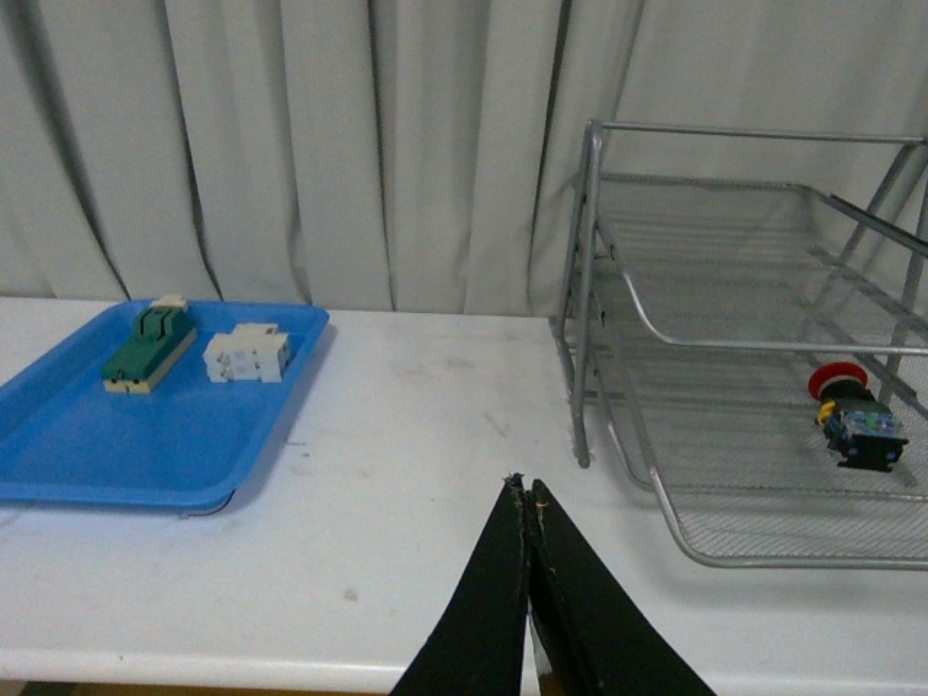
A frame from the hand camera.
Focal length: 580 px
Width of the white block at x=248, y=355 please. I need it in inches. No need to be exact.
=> approx. 3 inches
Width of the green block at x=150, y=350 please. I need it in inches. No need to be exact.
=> approx. 2 inches
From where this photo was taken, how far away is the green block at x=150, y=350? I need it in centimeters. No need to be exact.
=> approx. 59 centimeters
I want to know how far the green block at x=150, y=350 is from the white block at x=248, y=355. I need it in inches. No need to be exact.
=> approx. 4 inches
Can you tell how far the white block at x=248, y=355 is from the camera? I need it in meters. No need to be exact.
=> approx. 0.59 meters
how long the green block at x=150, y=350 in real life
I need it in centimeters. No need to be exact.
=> approx. 12 centimeters
